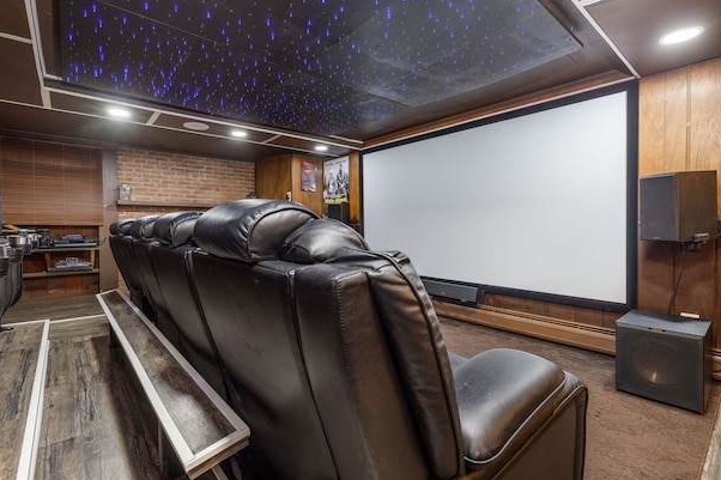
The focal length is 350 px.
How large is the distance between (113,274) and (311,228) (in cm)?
539

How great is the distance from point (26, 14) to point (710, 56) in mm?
4419

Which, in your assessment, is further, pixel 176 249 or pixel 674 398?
pixel 674 398

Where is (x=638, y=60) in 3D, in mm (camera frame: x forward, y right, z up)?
(2565, 2052, 1326)

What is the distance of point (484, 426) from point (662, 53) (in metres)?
3.02

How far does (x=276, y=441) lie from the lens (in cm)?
100

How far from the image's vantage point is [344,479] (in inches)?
30.7

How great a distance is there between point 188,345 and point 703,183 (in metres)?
3.33

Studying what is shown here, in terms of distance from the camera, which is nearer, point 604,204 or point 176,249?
point 176,249

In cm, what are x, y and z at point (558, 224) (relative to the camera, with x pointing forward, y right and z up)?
(334, 188, 15)

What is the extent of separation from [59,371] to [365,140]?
14.1ft

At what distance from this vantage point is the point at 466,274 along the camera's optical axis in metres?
4.12

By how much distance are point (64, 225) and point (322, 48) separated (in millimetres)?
4584

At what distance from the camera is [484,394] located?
0.94m

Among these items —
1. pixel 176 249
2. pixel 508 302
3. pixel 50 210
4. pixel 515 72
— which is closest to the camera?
pixel 176 249

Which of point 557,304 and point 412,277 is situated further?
point 557,304

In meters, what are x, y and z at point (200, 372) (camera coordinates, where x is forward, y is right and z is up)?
(1.54, -0.70, -0.58)

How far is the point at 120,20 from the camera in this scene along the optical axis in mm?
2115

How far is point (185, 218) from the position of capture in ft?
4.53

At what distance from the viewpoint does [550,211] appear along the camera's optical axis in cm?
338

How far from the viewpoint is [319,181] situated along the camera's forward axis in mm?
6143

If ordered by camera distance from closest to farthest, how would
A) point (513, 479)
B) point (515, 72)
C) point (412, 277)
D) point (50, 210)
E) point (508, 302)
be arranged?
point (412, 277)
point (513, 479)
point (515, 72)
point (508, 302)
point (50, 210)

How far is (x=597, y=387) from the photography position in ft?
8.01
